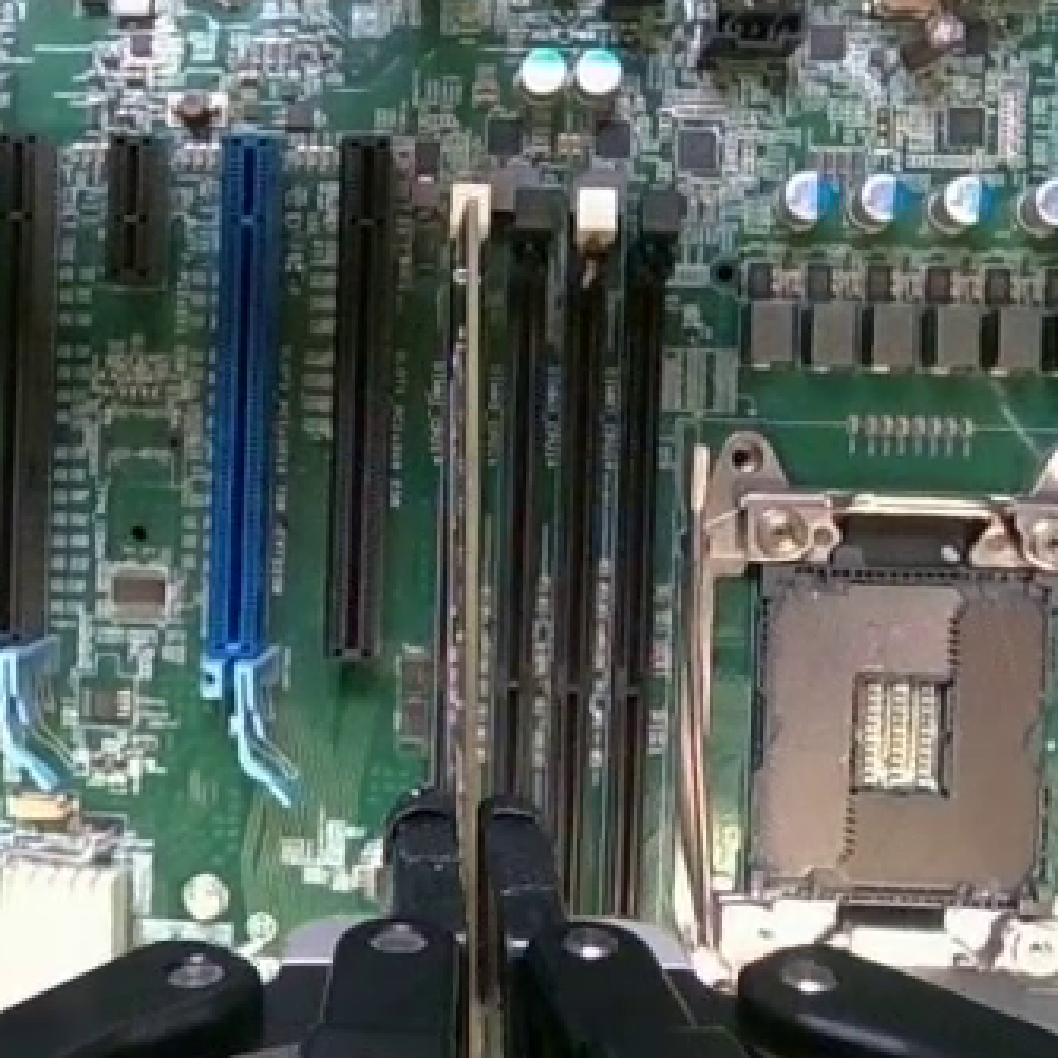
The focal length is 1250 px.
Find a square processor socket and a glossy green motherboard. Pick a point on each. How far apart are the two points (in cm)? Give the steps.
Square processor socket: at (898, 730), depth ≈ 21.6 cm
Glossy green motherboard: at (118, 464), depth ≈ 22.7 cm
Gap across the image ≈ 14.5 cm
Depth gap = 22.7 - 21.6 = 1.1 cm
Straight-line distance = √(gap across the image² + depth gap²) = √(14.5² + 1.1²) = 14.5 cm
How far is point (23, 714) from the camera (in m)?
0.215
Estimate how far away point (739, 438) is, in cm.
21.8
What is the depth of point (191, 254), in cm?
22.5
